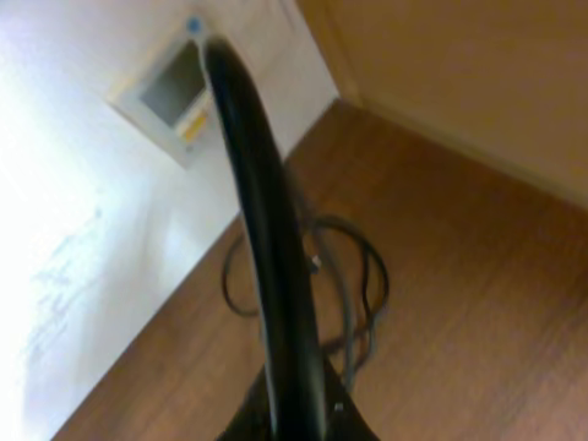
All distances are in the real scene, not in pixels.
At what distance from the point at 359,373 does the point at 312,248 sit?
166mm

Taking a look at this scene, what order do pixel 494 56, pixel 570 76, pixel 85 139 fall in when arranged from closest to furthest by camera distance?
1. pixel 570 76
2. pixel 494 56
3. pixel 85 139

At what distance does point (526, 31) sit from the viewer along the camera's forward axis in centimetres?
31.2

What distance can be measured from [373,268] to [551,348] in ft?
0.652

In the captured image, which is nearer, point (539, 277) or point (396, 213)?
point (539, 277)

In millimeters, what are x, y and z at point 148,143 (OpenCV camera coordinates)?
(-161, -85, 442)

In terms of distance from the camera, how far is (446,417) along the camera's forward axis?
0.394m

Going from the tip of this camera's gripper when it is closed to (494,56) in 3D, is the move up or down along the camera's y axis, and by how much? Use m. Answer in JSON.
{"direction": "up", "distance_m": 0.184}

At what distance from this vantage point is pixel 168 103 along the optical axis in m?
0.416

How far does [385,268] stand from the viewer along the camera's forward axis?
47.8 cm

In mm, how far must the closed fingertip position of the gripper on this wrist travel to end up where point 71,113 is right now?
371

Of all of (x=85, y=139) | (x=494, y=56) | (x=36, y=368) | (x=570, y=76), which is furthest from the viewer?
(x=36, y=368)

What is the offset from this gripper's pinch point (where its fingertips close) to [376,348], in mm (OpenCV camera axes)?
(92, 110, 352)

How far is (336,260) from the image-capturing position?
50.9 centimetres

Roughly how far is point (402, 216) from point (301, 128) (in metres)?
0.214

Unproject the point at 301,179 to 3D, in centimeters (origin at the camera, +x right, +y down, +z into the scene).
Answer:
(1.2, -6.0, 58.4)

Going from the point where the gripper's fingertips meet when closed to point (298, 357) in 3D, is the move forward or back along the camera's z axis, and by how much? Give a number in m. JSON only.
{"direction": "back", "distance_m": 0.037}

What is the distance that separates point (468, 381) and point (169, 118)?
0.412m

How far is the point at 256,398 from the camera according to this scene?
6.7 centimetres

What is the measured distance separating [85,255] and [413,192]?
402mm

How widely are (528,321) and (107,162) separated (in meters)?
0.466

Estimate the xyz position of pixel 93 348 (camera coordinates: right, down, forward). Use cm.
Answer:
(-26.9, 17.2, 53.7)

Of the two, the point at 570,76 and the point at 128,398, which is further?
the point at 128,398

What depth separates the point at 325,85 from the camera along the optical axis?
59.6cm

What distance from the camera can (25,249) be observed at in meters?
0.404

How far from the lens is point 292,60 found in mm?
523

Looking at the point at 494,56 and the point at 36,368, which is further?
the point at 36,368
